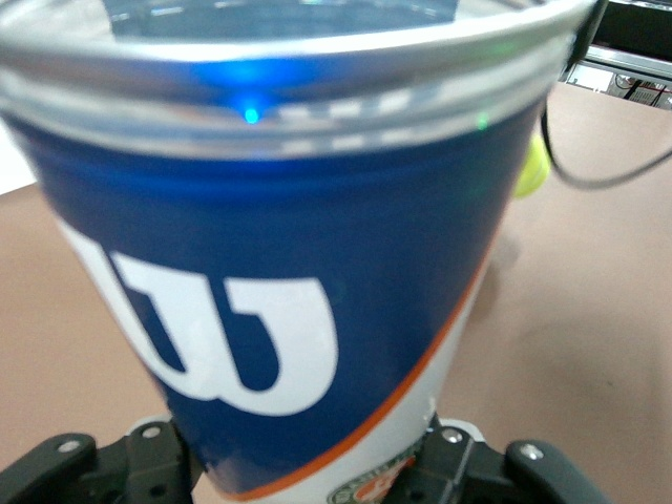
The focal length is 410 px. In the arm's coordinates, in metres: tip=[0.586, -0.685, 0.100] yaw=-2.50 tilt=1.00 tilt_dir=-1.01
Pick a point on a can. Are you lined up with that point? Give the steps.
Can: pixel (272, 263)
Going straight down, the gripper lands: below the image
Offset right in the image ≈ -0.011 m
Offset up in the image ≈ -0.048 m (measured parallel to the ground, though from here the point appears above the landing spot)
Image right, in the arm's axes = (cos(yaw), sin(yaw)) = (cos(-2.50), sin(-2.50)) = (-0.801, -0.598)
Image up, in the arm's axes = (-sin(yaw), cos(yaw)) = (0.598, -0.801)
Move = offset right × image right + offset up × image up = -0.011 × (-0.801, -0.598) + (-0.048) × (0.598, -0.801) = (-0.020, 0.045) m
Goal = tip + move = (0.586, -0.685) + (-0.020, 0.045) = (0.566, -0.640) m
Length of the move = √((-0.020)² + 0.045²) = 0.049 m
Lined up (within 0.02 m)? 0.049 ≥ 0.02, so no
